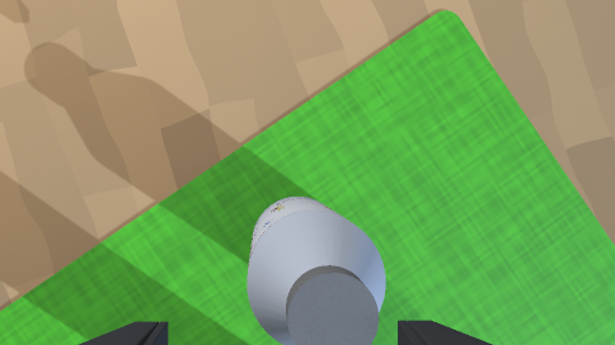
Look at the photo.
From the camera, how far is the bottle at (320, 294)?
Roughly 6.9 inches from the viewpoint.
Which lies at a shorter distance from the camera: the point at (341, 274) or the point at (211, 176)?
Pretty sure it's the point at (341, 274).
At what distance from the camera does the point at (525, 28) appear?
Roughly 14.2 inches from the viewpoint.
Please estimate how far the point at (211, 176) lies from the bottle at (320, 294).
Around 7.2 inches, point to point.
what depth is the point at (559, 193) at
The camera is 14.2 inches from the point at (559, 193).
